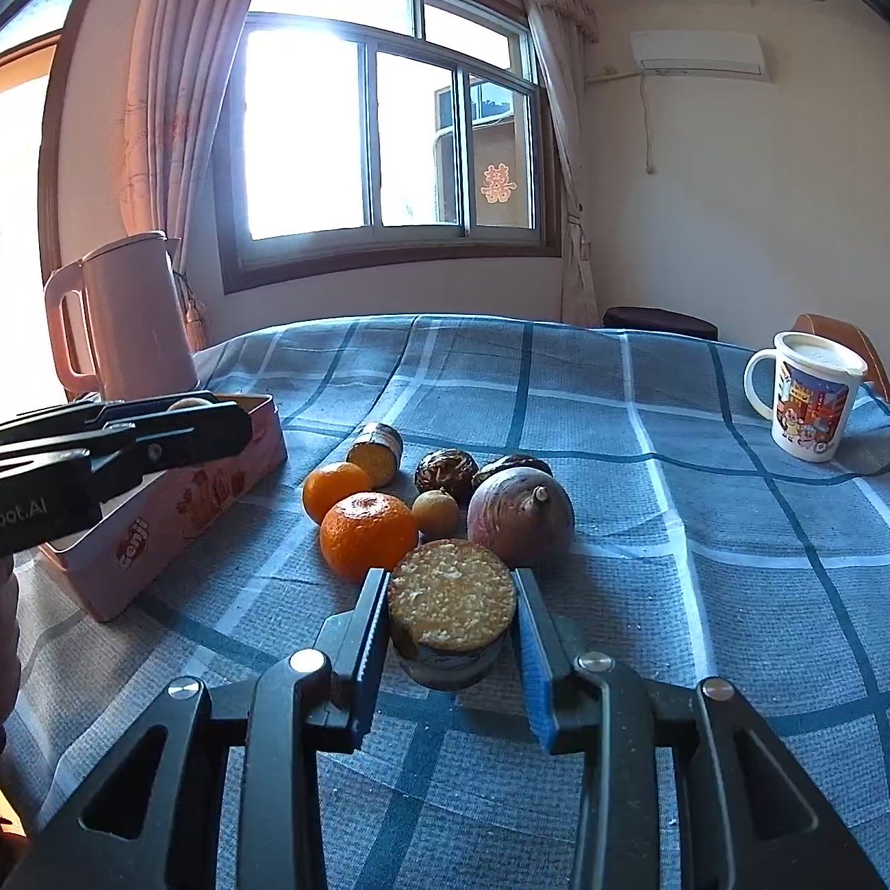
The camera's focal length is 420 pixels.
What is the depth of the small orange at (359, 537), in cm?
19.5
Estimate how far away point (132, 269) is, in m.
0.34
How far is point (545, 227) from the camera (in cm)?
200.2
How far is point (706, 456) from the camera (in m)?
0.28
